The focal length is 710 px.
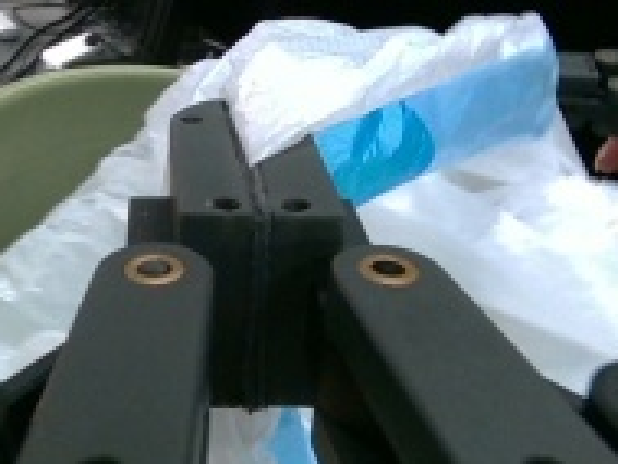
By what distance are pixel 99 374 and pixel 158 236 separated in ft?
0.125

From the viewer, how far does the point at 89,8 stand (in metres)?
1.956

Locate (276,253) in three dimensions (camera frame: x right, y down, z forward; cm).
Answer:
(-0.4, 0.3, 8.9)

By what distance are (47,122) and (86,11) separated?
190.2 centimetres

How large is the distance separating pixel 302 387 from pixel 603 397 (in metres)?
0.040

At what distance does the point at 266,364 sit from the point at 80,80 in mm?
185

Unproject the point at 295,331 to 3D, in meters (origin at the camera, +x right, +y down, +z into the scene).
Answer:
(-0.002, 0.013, 0.092)

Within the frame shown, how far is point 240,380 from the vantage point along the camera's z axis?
0.305 ft

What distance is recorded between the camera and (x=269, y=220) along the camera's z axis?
0.088 metres

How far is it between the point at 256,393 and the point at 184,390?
36mm

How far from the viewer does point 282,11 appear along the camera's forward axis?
160.5cm

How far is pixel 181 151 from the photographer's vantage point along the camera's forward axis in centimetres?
10.2

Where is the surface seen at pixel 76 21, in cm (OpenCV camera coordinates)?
(-66.1, -60.2, 191.7)

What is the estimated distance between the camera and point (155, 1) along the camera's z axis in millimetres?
1638

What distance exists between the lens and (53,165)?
253mm

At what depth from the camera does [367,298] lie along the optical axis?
75 millimetres

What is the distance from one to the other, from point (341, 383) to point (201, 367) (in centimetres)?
2.4

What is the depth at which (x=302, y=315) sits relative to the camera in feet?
0.302
